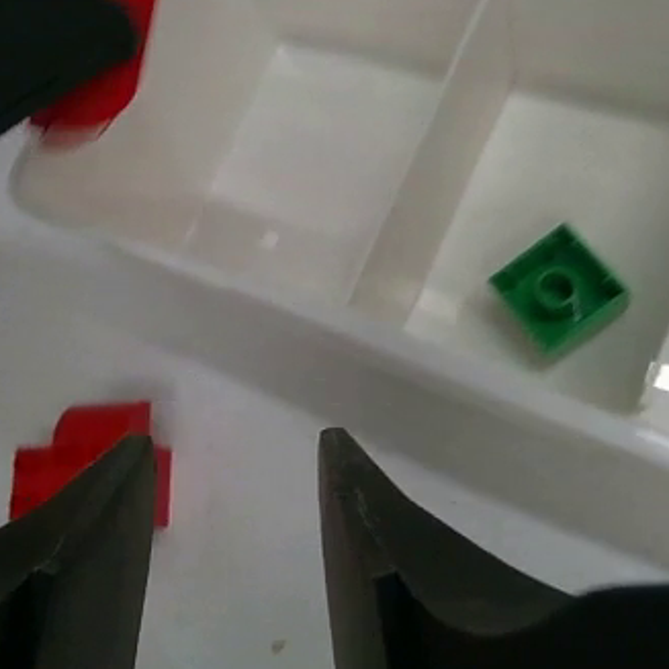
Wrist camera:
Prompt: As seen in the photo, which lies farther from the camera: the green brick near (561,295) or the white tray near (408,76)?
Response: It would be the white tray.

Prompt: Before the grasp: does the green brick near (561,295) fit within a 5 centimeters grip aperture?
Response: Yep

